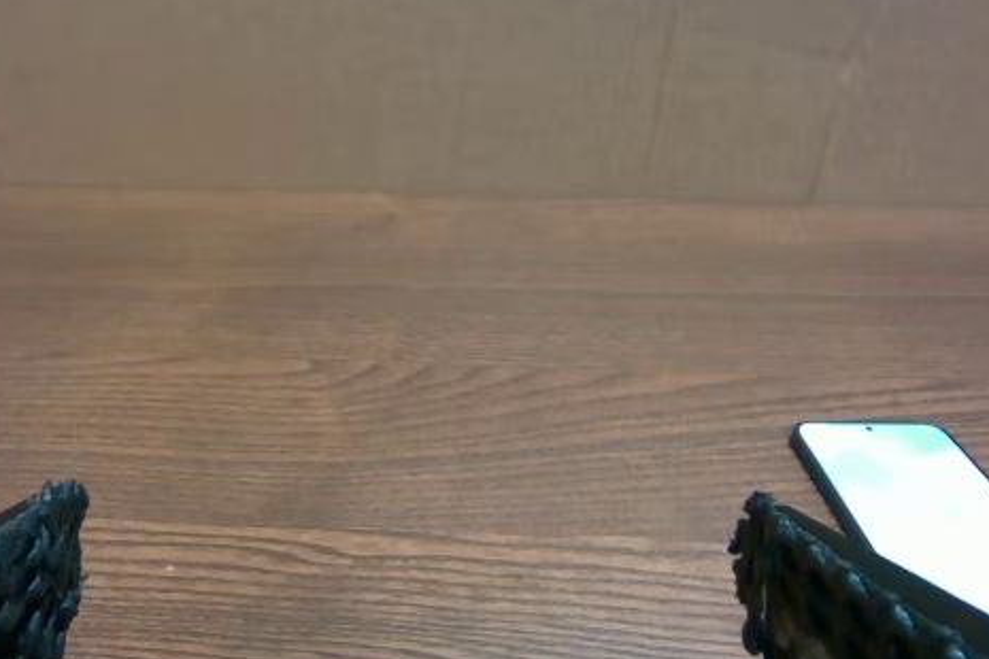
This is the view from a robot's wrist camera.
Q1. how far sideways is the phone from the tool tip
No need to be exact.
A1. 219mm right or so.

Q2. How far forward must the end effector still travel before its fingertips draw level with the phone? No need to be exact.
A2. Approx. 159mm.

